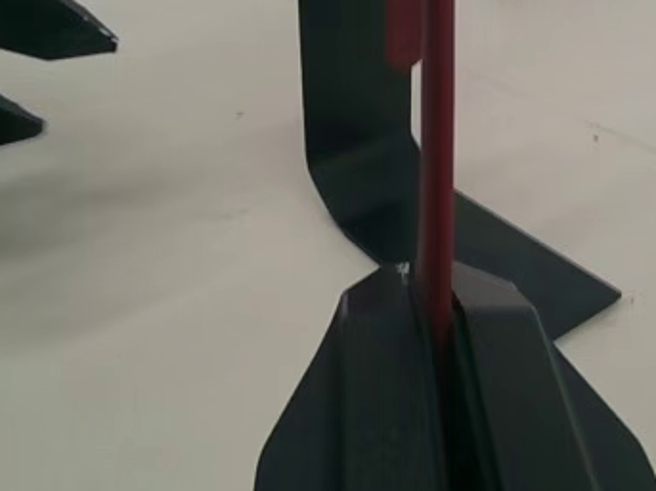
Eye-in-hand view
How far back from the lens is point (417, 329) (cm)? 7.4 centimetres
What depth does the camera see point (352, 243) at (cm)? 28.7 centimetres
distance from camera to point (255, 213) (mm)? 306 millimetres
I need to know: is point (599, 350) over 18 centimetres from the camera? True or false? true
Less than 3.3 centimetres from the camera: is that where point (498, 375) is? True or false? false
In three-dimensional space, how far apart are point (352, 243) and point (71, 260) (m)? 0.105 metres
